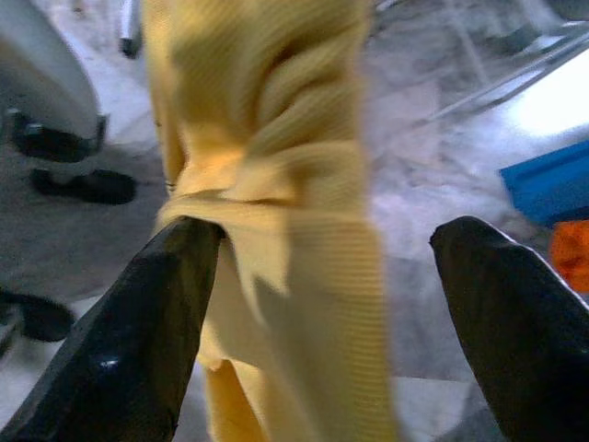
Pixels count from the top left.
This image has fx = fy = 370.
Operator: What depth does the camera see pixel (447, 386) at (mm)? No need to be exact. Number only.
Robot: 896
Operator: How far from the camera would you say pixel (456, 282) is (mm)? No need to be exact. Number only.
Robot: 86
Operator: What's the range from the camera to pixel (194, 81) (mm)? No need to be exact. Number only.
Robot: 88
